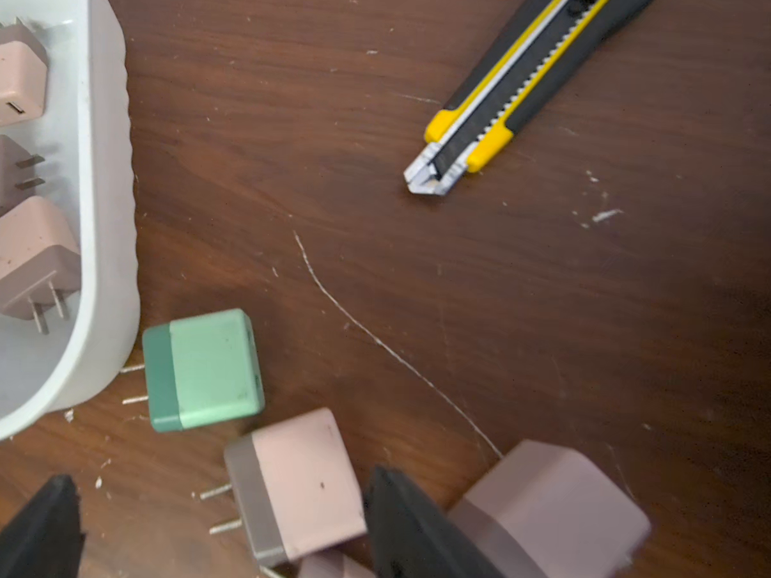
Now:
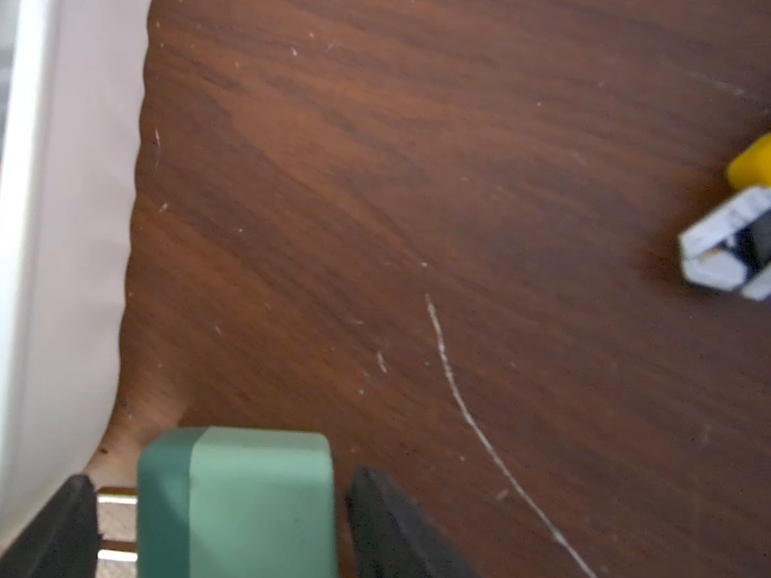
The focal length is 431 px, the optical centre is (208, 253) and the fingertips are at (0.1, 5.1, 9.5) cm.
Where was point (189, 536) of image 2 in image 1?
[173, 360]
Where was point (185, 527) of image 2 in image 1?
[170, 355]
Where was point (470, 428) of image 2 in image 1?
[325, 295]
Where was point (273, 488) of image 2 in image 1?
[214, 328]
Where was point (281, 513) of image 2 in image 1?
[220, 338]
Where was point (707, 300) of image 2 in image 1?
[429, 202]
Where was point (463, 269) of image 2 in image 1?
[310, 213]
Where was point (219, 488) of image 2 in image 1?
[186, 334]
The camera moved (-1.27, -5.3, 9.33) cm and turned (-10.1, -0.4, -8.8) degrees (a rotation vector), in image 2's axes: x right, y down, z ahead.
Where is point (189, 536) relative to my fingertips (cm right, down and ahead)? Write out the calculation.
In image 1: (173, 360)
Lens distortion: small
With the camera's turn undone = (173, 360) rotated by (10.1, 0.4, 8.8) degrees = (167, 276)
Shift in y = 276 - 536 = -260 px
Pixels from centre = 276 - 253 = 23 px
Depth = (focal length * move down - pixels from centre * move ahead) / shift = (431 * (-5.3) - 23 * 9.33) / (-260) = (-2284.3 - 214.59) / (-260) = -2498.89 / (-260) = 9.6 cm
Right of the camera: about -0.4 cm
Down from the camera: about 5.9 cm
From the fingertips = (right, down, depth) - fingertips = (-0.4, 5.9, 9.6) - (0.1, 5.1, 9.5) = (-0.5, 0.8, 0.1) cm
Is that point where the fingertips would close? yes
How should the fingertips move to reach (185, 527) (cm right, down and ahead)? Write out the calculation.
In image 1: (170, 355)
Lens distortion: small
With the camera's turn undone = (170, 355) rotated by (10.1, 0.4, 8.8) degrees = (165, 271)
Shift in y = 271 - 527 = -256 px
Pixels from centre = 271 - 253 = 18 px
Depth = (focal length * move down - pixels from centre * move ahead) / shift = (431 * (-5.3) - 18 * 9.33) / (-256) = (-2284.3 - 167.94) / (-256) = -2452.24 / (-256) = 9.6 cm
Right of the camera: about -0.5 cm
Down from the camera: about 5.7 cm
From the fingertips = (right, down, depth) - fingertips = (-0.5, 5.7, 9.6) - (0.1, 5.1, 9.5) = (-0.6, 0.6, 0.1) cm
Is that point where the fingertips would close? yes
